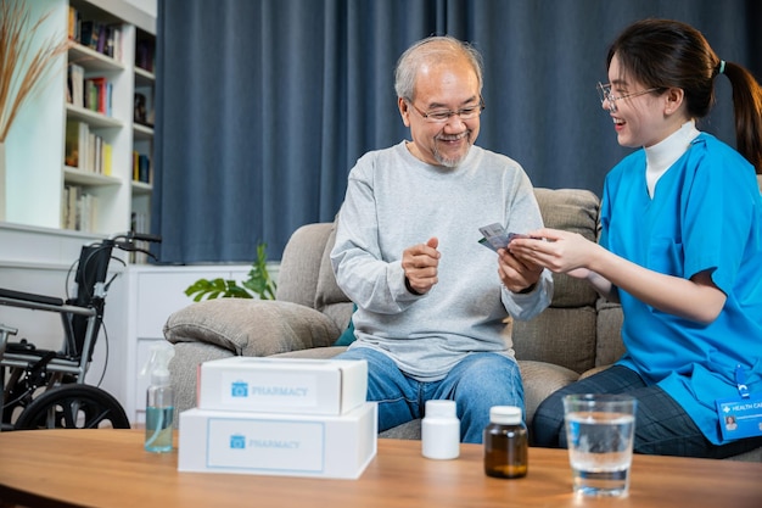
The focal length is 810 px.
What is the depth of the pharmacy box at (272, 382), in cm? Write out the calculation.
Opposite edges: (198, 381), (367, 389)
Real size ≈ 21.5 cm
Size in the image = √((367 − 198)² + (389 − 381)²) = 169 px
Distance from the camera = focal length × real size ÷ size in the image = 810 × 21.5 ÷ 169 = 103.0 cm
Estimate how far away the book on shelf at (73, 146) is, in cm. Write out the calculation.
Opposite edges: (72, 120), (71, 166)
Real size ≈ 23.2 cm
Size in the image = √((72 − 71)² + (166 − 120)²) = 46 px
Distance from the camera = focal length × real size ÷ size in the image = 810 × 23.2 ÷ 46 = 408.5 cm
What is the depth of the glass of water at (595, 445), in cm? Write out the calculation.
Opposite edges: (599, 394), (599, 496)
Real size ≈ 11.4 cm
Size in the image = 496 − 394 = 102 px
Distance from the camera = focal length × real size ÷ size in the image = 810 × 11.4 ÷ 102 = 90.5 cm
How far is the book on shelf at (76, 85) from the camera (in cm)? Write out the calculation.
Opposite edges: (76, 64), (75, 105)
Real size ≈ 20.0 cm
Size in the image = √((76 − 75)² + (105 − 64)²) = 41 px
Distance from the camera = focal length × real size ÷ size in the image = 810 × 20.0 ÷ 41 = 395.1 cm
